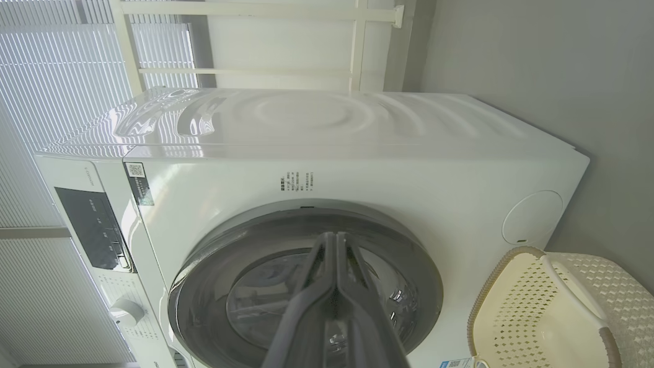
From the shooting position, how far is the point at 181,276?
435mm

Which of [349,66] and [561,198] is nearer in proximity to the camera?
[561,198]

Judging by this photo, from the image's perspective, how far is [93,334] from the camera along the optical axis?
1.592 meters

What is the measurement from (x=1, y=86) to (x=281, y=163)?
1294 millimetres

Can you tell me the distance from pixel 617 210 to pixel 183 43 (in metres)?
1.175

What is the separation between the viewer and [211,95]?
628mm

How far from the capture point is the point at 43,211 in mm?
1248

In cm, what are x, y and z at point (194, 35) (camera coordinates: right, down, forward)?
(-43.6, -48.9, 99.3)

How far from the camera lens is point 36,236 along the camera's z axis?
1280 mm

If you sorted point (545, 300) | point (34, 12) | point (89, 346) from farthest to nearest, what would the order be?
point (89, 346), point (34, 12), point (545, 300)

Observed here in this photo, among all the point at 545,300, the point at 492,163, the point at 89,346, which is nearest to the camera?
the point at 492,163

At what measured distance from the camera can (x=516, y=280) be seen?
0.494 metres

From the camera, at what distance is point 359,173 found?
412mm

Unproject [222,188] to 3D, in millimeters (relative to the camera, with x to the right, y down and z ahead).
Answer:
(-141, 6, 406)

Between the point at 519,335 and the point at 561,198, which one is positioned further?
the point at 519,335

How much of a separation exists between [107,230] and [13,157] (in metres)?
1.153

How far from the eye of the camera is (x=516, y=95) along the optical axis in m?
0.613

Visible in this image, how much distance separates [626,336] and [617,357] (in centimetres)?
3.1

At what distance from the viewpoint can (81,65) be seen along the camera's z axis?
40.00 inches

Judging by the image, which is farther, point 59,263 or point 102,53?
point 59,263

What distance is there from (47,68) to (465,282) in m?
1.420

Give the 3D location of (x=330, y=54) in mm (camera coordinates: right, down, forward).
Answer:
(10, -450, 1061)

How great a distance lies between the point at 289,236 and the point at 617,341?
1.260 ft
